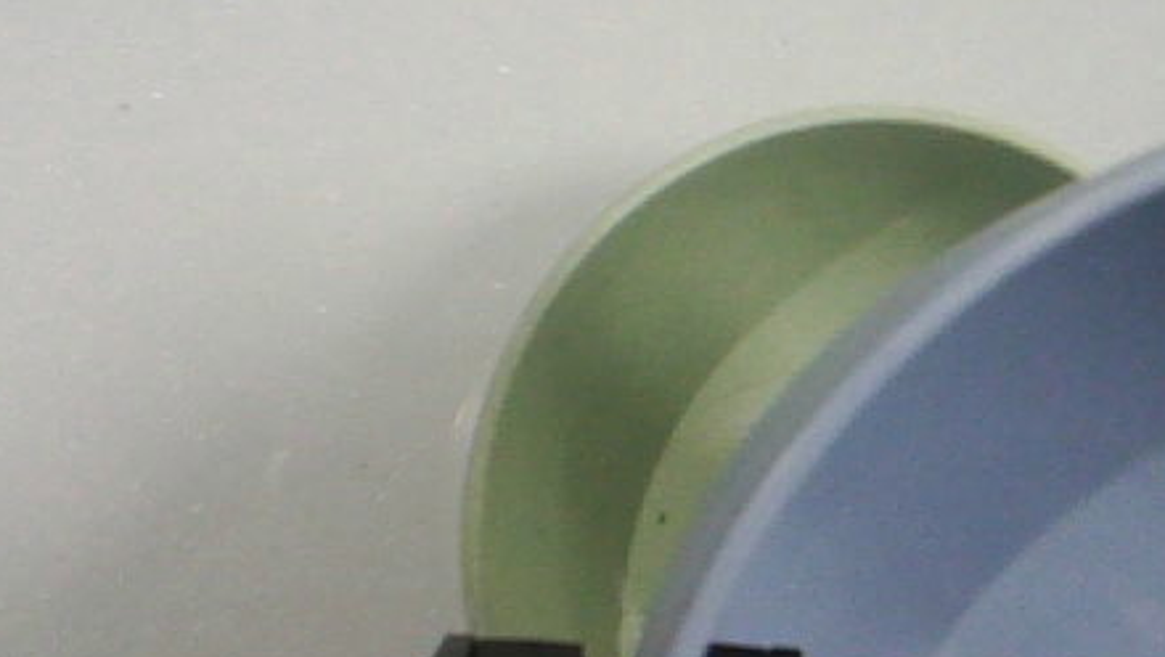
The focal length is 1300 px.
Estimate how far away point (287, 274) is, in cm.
24.3
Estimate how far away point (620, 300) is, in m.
0.21
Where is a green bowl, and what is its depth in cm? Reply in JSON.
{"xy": [660, 343], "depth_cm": 23.3}
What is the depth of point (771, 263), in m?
0.23
